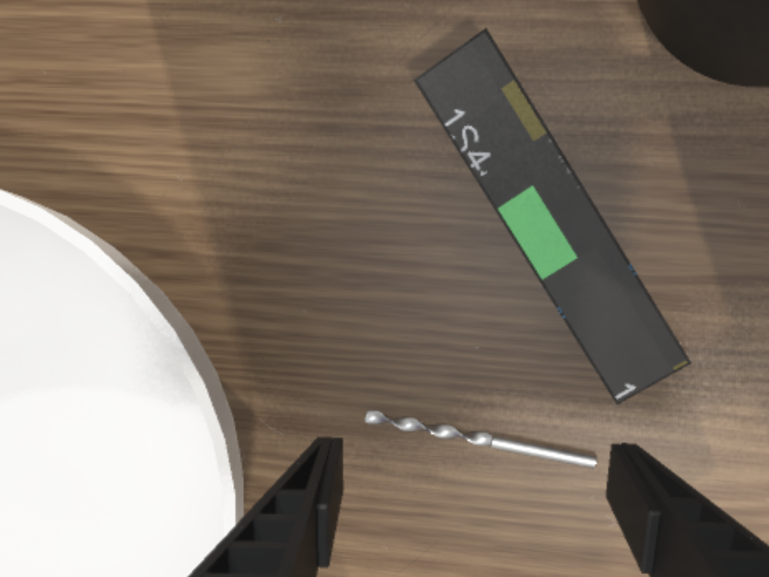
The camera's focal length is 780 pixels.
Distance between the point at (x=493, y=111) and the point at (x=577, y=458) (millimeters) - 97 millimetres
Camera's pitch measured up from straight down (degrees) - 13 degrees
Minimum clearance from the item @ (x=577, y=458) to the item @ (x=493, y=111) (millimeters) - 22 millimetres
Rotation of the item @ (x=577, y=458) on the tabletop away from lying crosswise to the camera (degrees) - 9 degrees
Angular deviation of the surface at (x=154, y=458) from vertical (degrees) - 83 degrees
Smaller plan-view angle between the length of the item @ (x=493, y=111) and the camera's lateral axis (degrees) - 56 degrees
